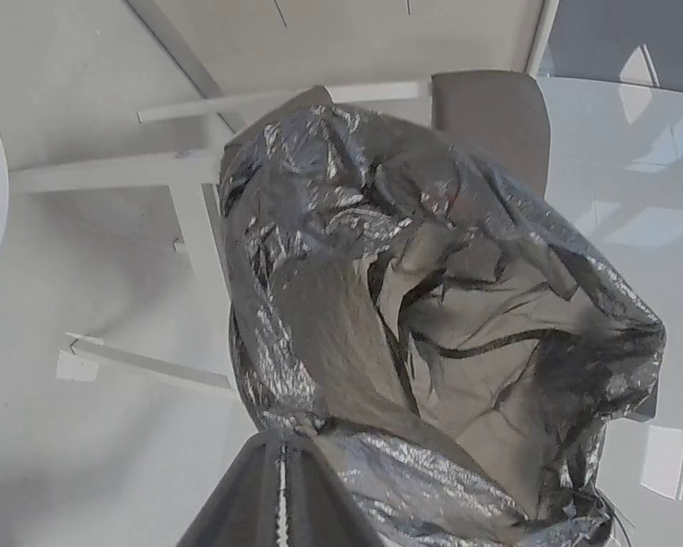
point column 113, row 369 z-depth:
694 mm
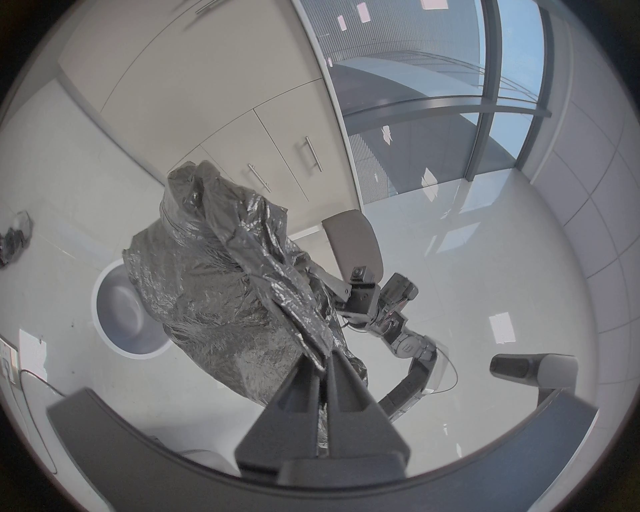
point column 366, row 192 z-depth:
1423 mm
